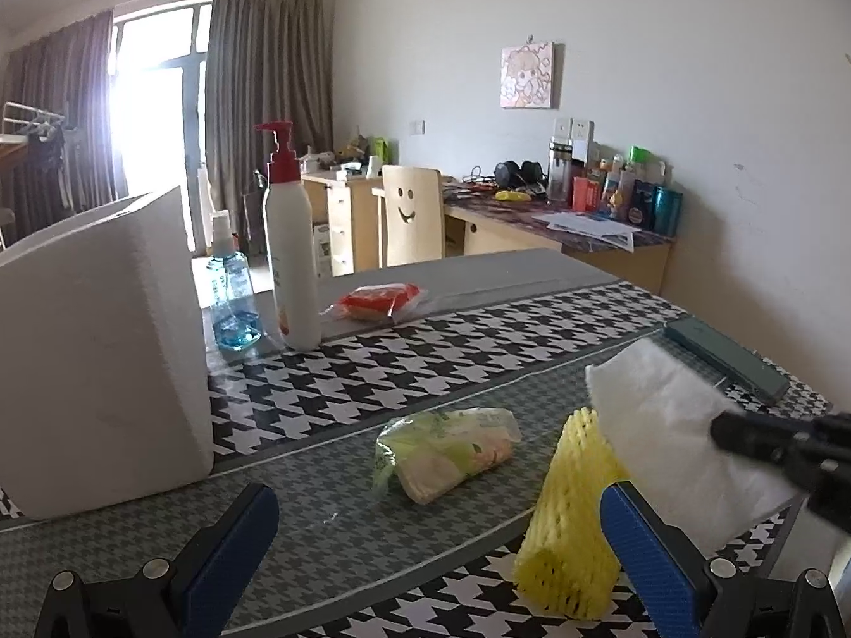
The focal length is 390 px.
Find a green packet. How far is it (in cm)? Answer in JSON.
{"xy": [433, 449], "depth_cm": 20.3}
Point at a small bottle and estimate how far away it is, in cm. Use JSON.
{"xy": [233, 310], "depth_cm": 31.2}
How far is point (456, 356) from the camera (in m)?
0.328
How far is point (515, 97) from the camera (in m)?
1.276
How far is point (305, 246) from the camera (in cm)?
28.4
